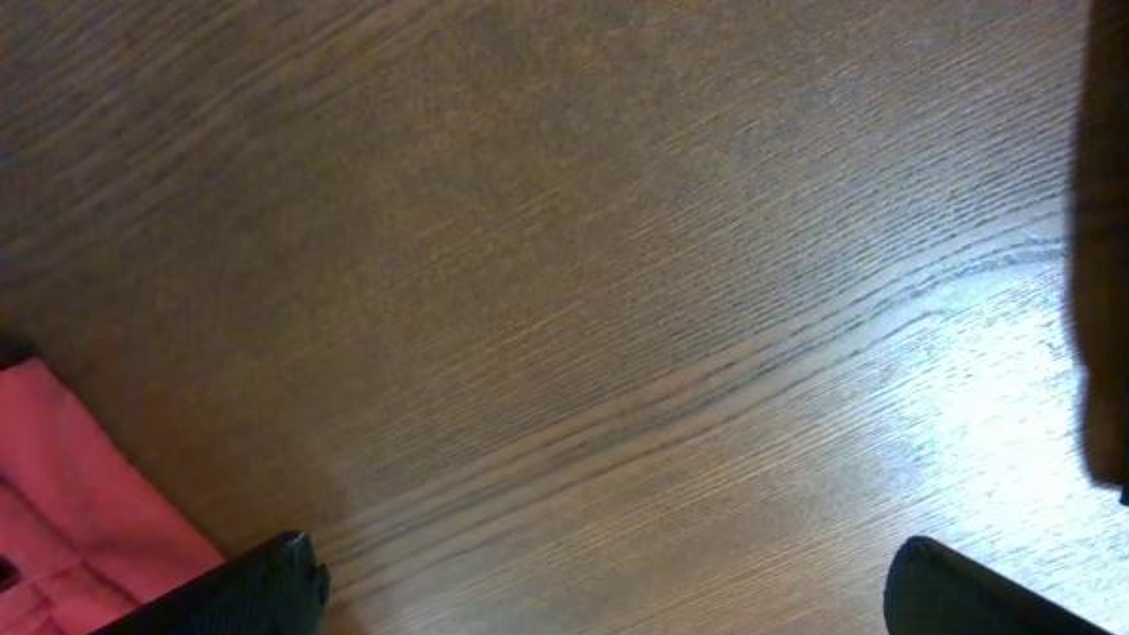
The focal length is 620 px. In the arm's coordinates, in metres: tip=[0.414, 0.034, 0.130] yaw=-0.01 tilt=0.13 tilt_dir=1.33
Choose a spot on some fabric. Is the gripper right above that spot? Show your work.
Fabric: pixel (99, 544)
Going straight down, the gripper lands at: (593, 323)
Error right in the picture ≈ -0.168 m
Error up in the picture ≈ -0.069 m
Picture right, in the arm's axes = (cos(yaw), sin(yaw)) = (cos(-0.01), sin(-0.01)) = (1.000, -0.010)
Picture up, in the arm's axes = (-sin(yaw), cos(yaw)) = (0.010, 1.000)
Move = error right · picture right + error up · picture up = -0.168 · (1.000, -0.010) + (-0.069) · (0.010, 1.000) = (-0.169, -0.067) m
Goal = tip + move = (0.414, 0.034) + (-0.169, -0.067) = (0.245, -0.033) m
Length of the move = √((-0.169)² + (-0.067)²) = 0.182 m
Lined up (within 0.02 m)? 0.182 ≥ 0.02, so no
